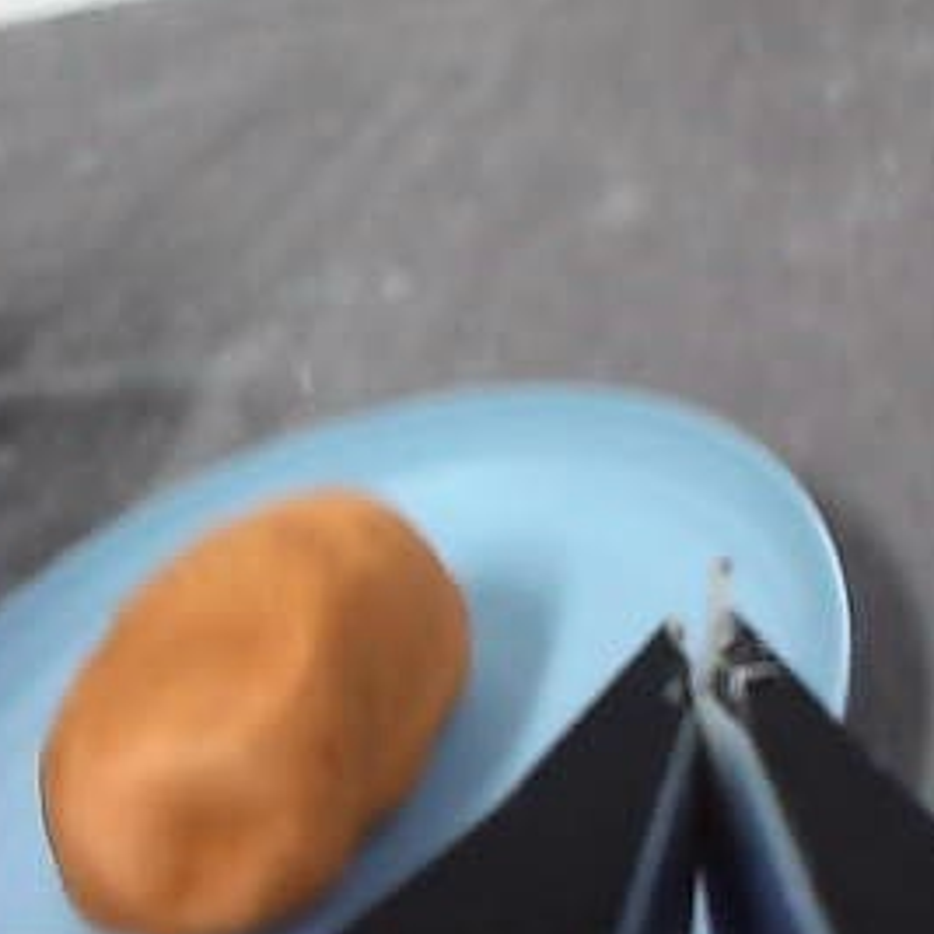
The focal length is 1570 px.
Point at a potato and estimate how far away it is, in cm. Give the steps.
Position in the image: (253, 715)
Edges: (82, 910), (414, 528)
Apparent size = √((414 - 82)² + (910 - 528)²) = 506 px
Physical size ≈ 8.4 cm
Depth = focal length × physical size / apparent size = 1570 × 8.4 / 506 = 26.1 cm
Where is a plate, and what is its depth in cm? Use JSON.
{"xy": [613, 505], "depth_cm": 35.0}
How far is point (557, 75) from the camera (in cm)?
59.3
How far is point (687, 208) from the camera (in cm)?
47.6
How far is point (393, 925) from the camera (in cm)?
8.3
